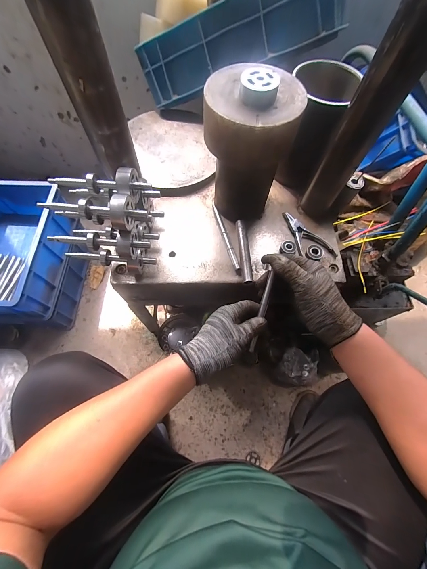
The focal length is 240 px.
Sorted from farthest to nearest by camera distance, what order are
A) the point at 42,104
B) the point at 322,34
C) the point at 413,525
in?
the point at 42,104 > the point at 322,34 > the point at 413,525

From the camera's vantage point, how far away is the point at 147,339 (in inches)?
33.73

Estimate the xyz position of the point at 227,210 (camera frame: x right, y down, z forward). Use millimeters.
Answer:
(30, -154, 511)

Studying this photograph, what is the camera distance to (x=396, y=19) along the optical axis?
27.9 cm

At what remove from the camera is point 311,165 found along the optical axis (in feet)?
1.730

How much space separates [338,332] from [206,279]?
24.5 centimetres

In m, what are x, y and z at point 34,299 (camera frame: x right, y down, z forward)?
(-0.489, 0.041, 0.670)

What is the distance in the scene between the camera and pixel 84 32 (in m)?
0.267

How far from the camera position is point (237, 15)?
0.485 m

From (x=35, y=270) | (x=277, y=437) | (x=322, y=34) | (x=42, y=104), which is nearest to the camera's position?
(x=322, y=34)

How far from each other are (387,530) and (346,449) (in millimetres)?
93

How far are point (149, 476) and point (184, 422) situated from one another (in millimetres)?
405

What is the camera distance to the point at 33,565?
0.725 ft

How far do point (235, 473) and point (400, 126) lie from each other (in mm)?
815

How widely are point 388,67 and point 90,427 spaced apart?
565 mm

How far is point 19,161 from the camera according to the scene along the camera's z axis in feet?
3.426

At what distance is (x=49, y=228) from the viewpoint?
723 mm

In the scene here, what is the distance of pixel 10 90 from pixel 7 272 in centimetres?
61.2

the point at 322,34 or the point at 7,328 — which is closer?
the point at 322,34

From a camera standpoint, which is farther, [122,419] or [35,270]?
[35,270]

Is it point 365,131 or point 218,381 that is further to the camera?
point 218,381

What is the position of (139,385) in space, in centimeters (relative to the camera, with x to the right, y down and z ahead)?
(-9.5, 12.9, 31.3)

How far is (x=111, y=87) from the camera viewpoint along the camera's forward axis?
0.324 metres
